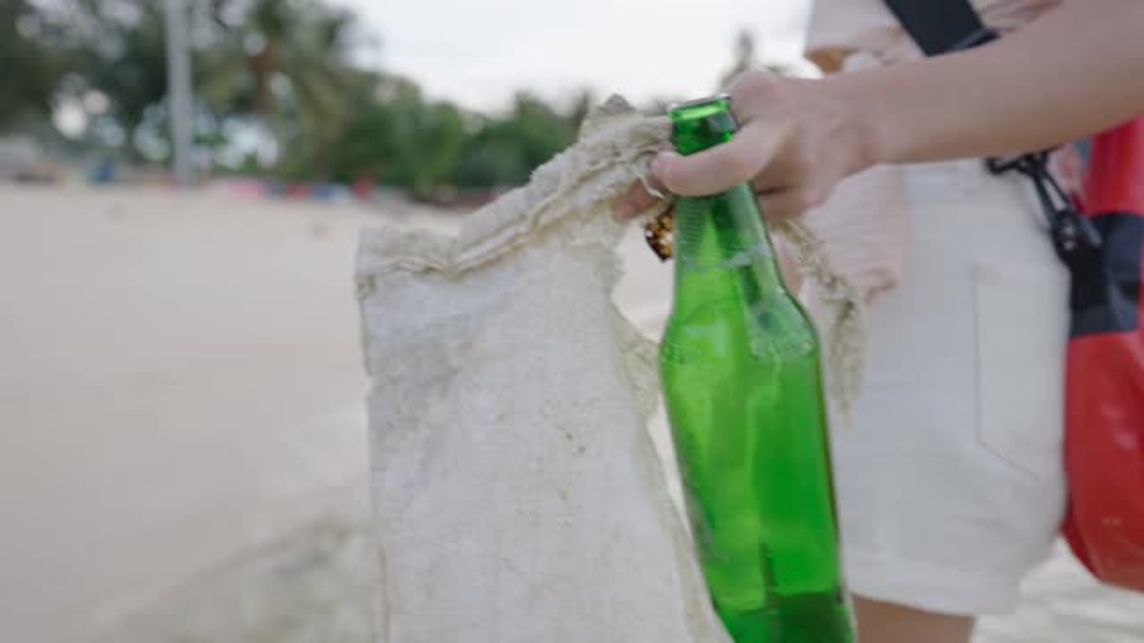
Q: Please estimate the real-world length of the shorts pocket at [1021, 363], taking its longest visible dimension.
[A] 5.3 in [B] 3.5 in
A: A
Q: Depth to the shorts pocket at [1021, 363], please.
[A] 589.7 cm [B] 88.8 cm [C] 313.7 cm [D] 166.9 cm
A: B
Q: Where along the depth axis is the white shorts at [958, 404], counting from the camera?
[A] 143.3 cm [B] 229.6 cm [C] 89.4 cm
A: C
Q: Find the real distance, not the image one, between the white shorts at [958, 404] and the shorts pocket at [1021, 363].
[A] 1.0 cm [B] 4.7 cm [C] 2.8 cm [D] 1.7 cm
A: B
